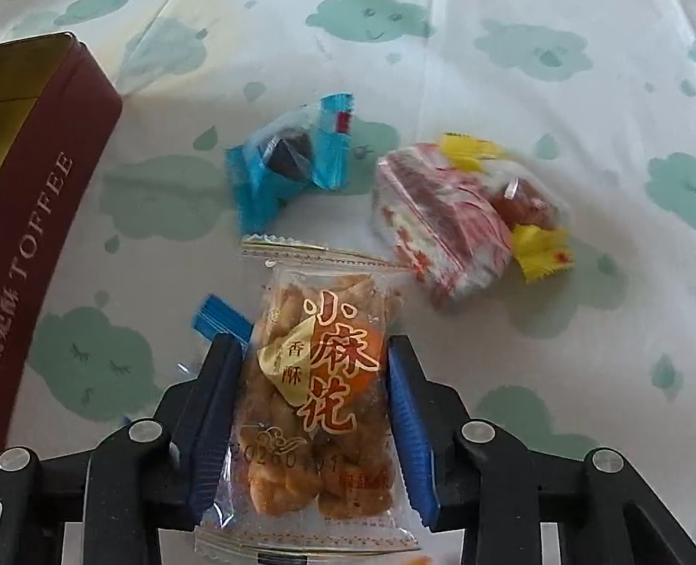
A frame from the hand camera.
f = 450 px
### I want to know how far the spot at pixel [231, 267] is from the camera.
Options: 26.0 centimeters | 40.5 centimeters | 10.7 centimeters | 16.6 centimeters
16.6 centimeters

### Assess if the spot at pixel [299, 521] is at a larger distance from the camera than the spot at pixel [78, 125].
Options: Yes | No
No

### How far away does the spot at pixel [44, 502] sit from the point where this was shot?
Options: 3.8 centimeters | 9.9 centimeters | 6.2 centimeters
6.2 centimeters

